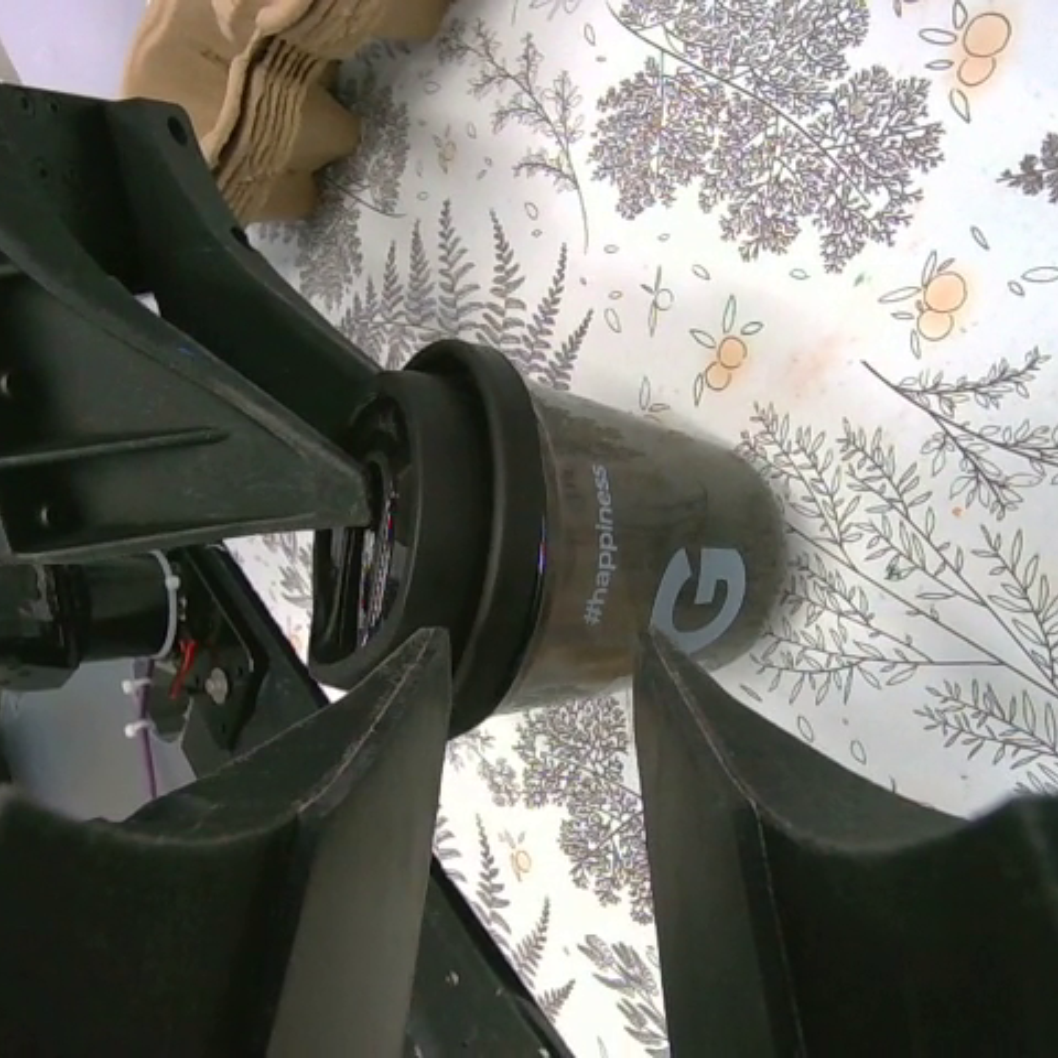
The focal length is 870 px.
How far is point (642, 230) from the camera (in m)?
0.276
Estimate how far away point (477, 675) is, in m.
0.169
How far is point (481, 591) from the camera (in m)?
0.165
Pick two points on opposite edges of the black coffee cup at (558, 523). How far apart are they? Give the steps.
True span ~ 7.3 cm
Edges: (490, 712), (601, 406)
Apparent span = sqrt((601 - 490)**2 + (712 - 406)**2) = 326 px
